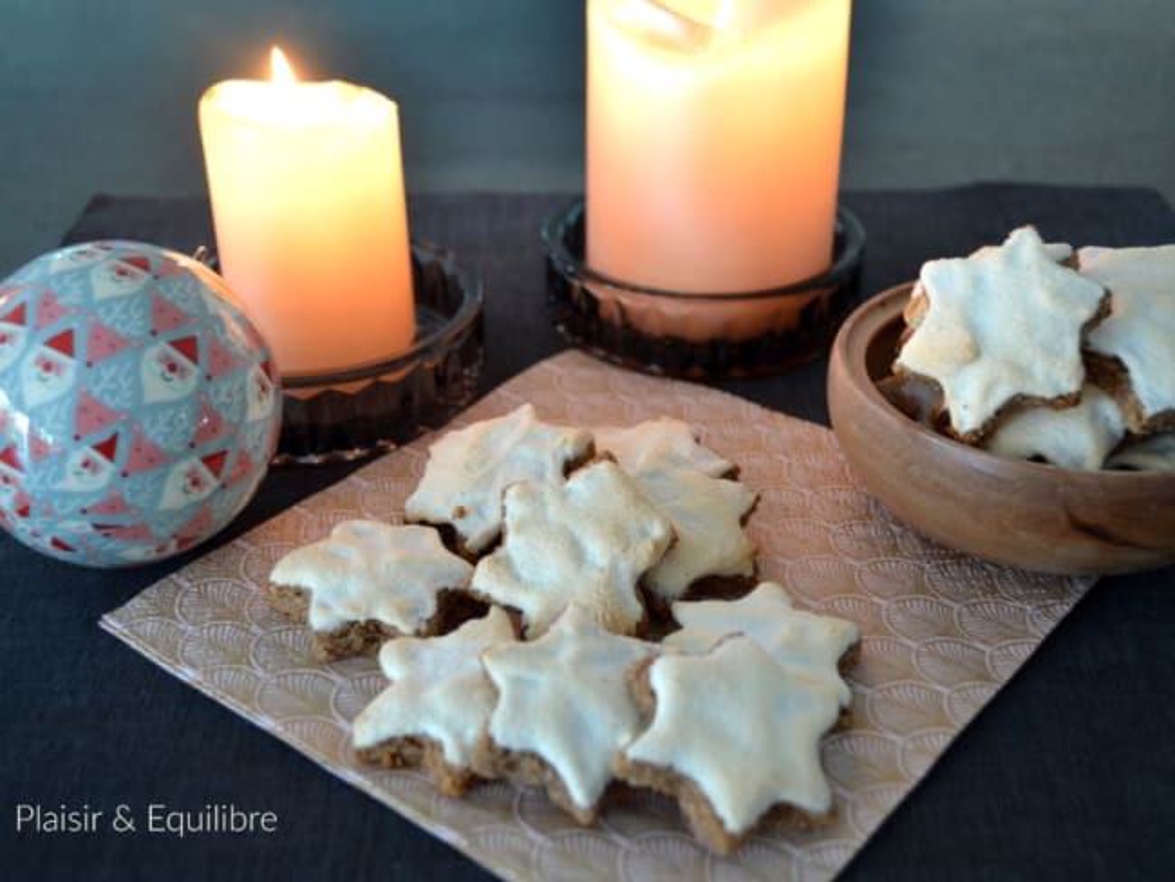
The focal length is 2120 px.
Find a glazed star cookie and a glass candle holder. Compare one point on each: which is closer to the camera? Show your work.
Glazed star cookie: at (731, 741), depth ≈ 50.0 cm
Glass candle holder: at (698, 315), depth ≈ 68.1 cm
Compare the depths: 50.0 < 68.1
Answer: glazed star cookie
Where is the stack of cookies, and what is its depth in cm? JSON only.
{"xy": [582, 628], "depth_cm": 52.6}
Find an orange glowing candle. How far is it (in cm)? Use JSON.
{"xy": [311, 217], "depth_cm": 63.3}
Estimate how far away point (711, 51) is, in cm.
64.9
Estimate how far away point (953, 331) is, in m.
0.564
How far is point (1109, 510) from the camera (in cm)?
54.4
